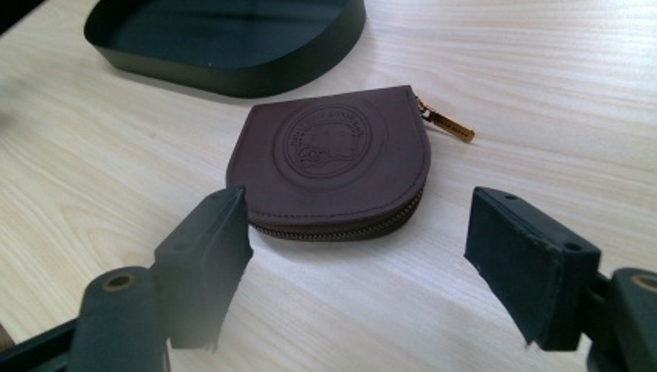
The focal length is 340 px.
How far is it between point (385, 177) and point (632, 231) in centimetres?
11.0

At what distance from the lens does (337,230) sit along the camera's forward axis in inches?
6.39

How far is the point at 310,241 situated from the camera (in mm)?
175

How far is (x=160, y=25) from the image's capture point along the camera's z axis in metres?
0.351

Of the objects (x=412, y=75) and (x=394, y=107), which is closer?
(x=394, y=107)

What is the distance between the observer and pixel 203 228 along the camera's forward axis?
0.075m

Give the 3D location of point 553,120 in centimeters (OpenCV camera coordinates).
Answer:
(12.3, -3.6, 18.2)

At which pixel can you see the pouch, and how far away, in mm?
(333,160), 174 mm

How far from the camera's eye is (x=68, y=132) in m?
0.297

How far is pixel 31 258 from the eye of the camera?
0.758 ft

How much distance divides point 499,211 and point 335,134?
11.1 centimetres

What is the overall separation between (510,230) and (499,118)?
0.441ft

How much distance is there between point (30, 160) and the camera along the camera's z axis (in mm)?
291

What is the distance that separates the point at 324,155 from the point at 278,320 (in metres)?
0.086

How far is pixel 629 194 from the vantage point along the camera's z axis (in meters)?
0.154

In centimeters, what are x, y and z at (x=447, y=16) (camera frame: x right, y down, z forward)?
(8.7, -12.4, 24.6)

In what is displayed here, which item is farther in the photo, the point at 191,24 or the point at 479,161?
the point at 191,24

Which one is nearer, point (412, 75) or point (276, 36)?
point (412, 75)
